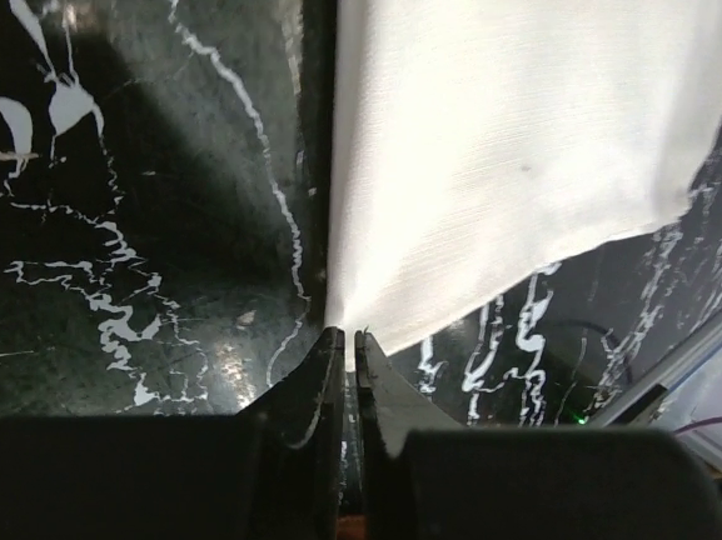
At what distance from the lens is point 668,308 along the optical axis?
400mm

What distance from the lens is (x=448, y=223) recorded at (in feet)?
0.565

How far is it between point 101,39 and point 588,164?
0.612 ft

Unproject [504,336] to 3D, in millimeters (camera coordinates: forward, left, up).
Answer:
(254, -75, -35)

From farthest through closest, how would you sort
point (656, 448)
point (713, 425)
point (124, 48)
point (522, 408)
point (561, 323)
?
point (713, 425)
point (522, 408)
point (561, 323)
point (124, 48)
point (656, 448)

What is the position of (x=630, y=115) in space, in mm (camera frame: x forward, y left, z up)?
(210, -116, 67)

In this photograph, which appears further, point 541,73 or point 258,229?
point 541,73

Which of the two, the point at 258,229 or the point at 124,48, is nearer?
the point at 124,48

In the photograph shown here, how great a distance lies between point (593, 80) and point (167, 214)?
0.530 feet

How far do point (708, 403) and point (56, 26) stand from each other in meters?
0.885

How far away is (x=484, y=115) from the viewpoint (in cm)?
15.9

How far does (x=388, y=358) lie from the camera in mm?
116

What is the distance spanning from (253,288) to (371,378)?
0.188 ft

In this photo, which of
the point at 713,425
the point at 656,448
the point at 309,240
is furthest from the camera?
the point at 713,425

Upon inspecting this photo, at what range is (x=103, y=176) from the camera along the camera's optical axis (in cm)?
10.6

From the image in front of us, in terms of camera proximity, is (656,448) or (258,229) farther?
(258,229)

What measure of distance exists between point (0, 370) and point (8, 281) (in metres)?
0.024

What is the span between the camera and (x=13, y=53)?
8.8cm

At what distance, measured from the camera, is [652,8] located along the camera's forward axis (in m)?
0.184

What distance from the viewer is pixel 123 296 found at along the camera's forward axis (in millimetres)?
122

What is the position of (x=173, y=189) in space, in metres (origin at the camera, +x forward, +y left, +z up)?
(0.116, 0.045, 0.019)

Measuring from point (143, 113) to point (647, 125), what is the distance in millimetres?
217

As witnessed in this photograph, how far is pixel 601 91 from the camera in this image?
0.190 metres
